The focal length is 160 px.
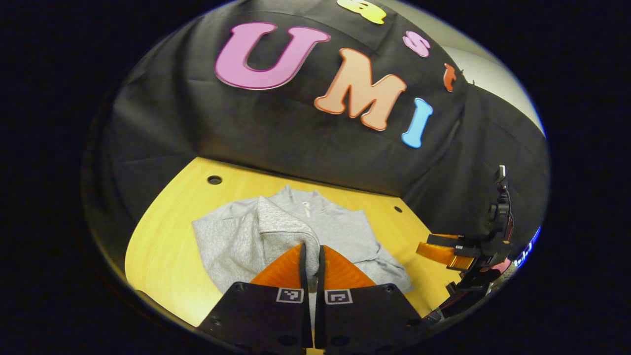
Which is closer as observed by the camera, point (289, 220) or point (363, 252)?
point (289, 220)

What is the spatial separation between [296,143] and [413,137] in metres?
0.534

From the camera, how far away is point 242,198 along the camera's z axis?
40.9 centimetres

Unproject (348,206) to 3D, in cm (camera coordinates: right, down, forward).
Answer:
(12.6, 11.1, 57.8)

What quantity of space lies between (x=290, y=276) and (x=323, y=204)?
1.407 ft

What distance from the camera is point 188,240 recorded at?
22.5 cm

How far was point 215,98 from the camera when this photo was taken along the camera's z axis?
0.349 metres

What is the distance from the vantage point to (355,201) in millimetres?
631

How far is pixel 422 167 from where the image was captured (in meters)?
0.742

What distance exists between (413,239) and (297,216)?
47.1 cm

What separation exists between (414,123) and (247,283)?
0.783 m

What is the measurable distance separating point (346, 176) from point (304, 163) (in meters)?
0.191

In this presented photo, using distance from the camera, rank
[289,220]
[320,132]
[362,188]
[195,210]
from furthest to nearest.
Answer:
[362,188]
[320,132]
[195,210]
[289,220]

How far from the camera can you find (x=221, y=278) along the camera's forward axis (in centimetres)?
17.5

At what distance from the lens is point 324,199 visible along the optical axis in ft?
1.718

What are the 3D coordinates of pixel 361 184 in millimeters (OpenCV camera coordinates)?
(208, 19, 696)

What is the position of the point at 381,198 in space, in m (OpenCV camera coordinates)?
(0.337, 0.104, 0.748)

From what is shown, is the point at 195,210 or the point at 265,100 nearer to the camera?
the point at 195,210

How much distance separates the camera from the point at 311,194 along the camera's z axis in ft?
1.796

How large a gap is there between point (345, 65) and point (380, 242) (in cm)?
64.3

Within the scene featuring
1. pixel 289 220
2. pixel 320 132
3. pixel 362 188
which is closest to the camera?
pixel 289 220

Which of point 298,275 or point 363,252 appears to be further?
point 363,252

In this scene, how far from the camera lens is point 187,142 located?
41.6cm
